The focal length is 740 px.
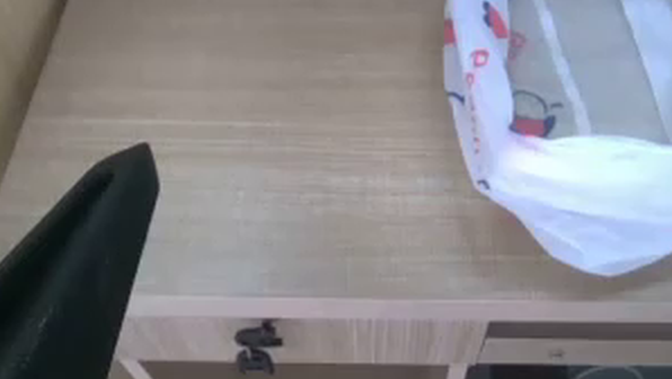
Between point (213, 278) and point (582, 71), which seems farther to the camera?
point (582, 71)

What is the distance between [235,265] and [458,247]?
0.132m

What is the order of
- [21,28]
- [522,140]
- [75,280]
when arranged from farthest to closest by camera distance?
[21,28] → [522,140] → [75,280]

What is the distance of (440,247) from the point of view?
44.6 centimetres

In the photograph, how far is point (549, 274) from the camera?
434 millimetres

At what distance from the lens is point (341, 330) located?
488 millimetres

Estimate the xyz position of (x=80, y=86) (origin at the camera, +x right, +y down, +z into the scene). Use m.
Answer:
(-0.176, -0.070, 0.525)

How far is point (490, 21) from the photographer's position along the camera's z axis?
18.81 inches

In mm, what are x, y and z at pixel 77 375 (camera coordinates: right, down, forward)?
(-33, 24, 96)

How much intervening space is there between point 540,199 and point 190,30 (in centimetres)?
29.2

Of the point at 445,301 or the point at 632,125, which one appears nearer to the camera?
the point at 445,301

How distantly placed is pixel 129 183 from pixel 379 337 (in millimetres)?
403

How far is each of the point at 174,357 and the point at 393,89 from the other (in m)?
0.242

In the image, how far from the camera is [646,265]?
0.421 metres

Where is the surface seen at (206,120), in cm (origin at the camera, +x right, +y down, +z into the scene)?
(-8.7, -4.5, 50.6)

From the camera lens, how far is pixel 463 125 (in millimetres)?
455

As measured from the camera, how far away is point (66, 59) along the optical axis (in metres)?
0.540

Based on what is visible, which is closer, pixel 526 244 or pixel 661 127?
pixel 526 244

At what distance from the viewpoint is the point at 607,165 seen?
1.225 ft

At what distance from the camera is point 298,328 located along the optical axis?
0.481 metres

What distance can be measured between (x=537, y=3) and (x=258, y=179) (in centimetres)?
25.0

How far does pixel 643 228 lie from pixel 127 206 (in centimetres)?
34.7

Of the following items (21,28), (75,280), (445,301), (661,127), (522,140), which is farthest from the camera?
(21,28)
